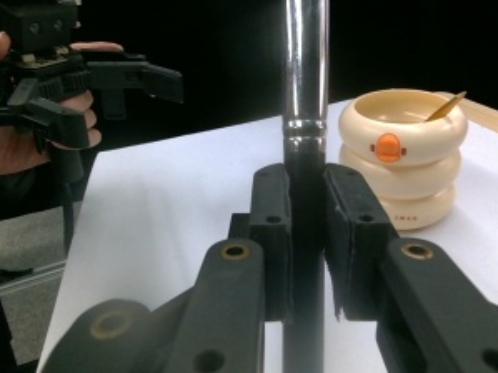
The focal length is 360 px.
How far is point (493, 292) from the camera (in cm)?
24.8
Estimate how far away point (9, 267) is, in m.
1.339
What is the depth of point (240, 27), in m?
0.853
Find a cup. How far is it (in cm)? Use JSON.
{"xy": [398, 149], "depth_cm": 26.5}
